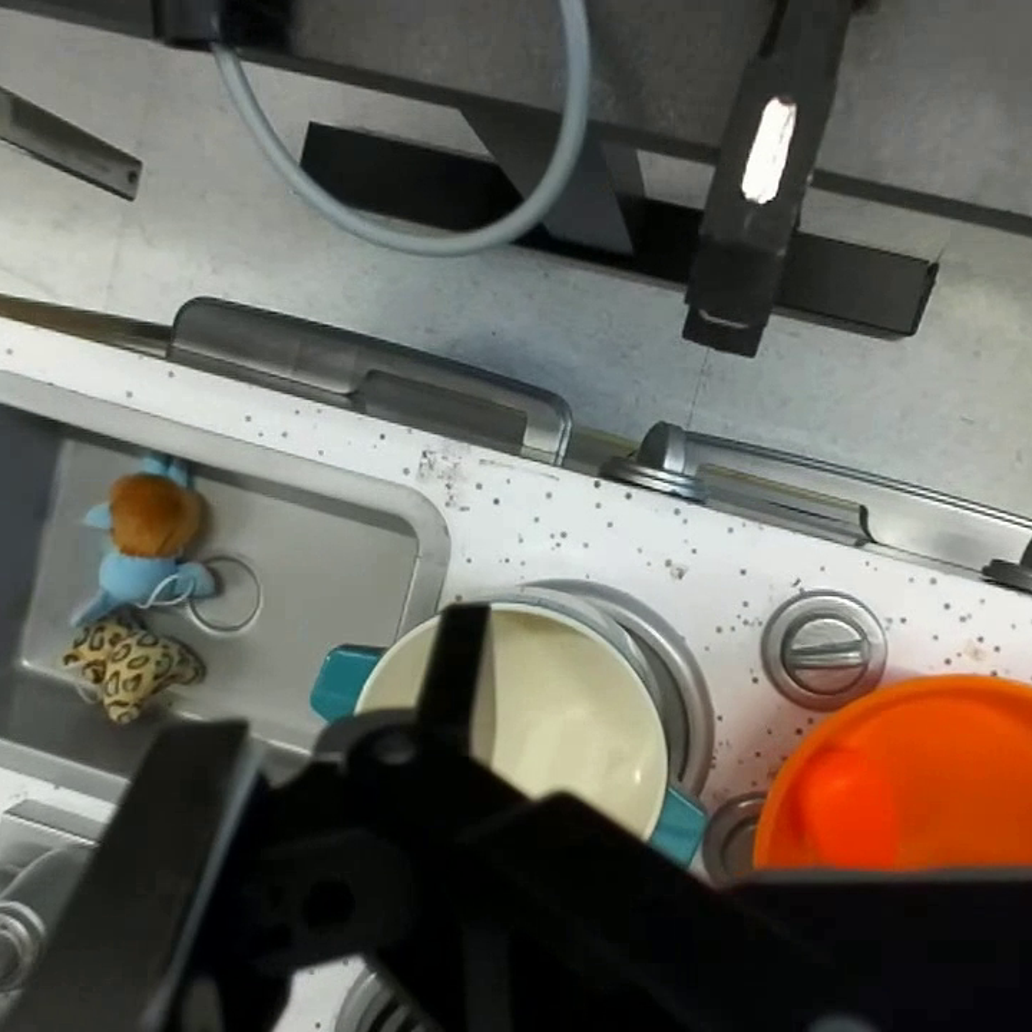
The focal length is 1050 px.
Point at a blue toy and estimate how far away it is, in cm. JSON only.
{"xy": [151, 513], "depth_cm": 52.7}
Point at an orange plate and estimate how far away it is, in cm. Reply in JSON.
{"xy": [953, 754], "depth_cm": 44.5}
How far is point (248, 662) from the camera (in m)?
0.562
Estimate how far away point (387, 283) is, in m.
1.056
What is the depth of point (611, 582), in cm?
48.2
